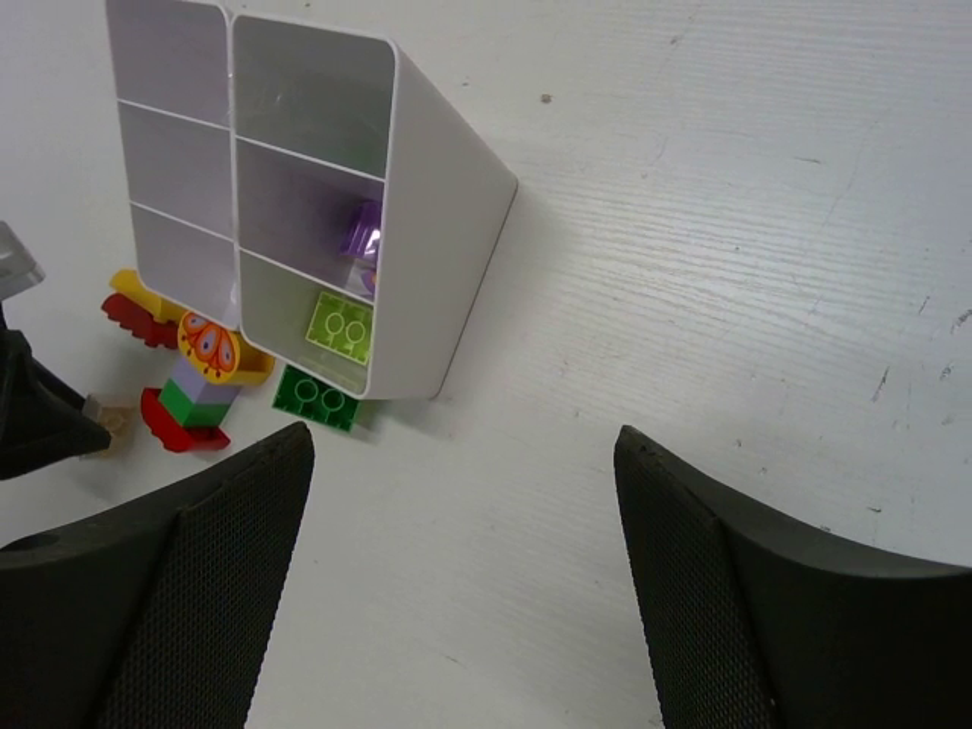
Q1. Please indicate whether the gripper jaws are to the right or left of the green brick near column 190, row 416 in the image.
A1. Right

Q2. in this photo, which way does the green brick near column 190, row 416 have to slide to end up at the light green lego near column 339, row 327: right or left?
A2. Right

